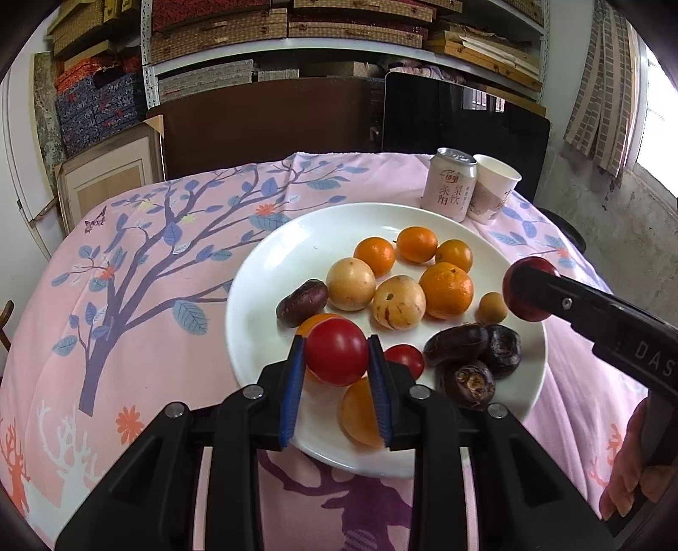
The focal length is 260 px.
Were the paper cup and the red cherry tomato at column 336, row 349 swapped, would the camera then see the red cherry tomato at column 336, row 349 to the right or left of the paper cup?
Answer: right
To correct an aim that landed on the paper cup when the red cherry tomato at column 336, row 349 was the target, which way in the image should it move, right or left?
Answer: left
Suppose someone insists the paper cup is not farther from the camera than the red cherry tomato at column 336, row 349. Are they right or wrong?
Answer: wrong
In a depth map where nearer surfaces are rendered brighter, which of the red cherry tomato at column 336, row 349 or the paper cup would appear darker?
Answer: the paper cup
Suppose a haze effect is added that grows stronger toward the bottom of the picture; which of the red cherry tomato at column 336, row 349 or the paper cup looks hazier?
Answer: the red cherry tomato
